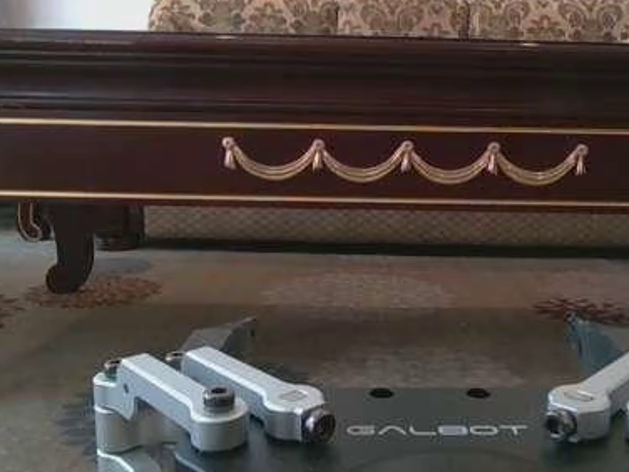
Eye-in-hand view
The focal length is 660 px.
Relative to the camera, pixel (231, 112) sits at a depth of 0.81 metres.
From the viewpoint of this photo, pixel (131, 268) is 1.86 metres away.
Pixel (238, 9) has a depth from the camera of 2.57 metres.
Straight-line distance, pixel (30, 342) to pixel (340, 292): 0.67 metres.
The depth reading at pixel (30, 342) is 1.27 metres.
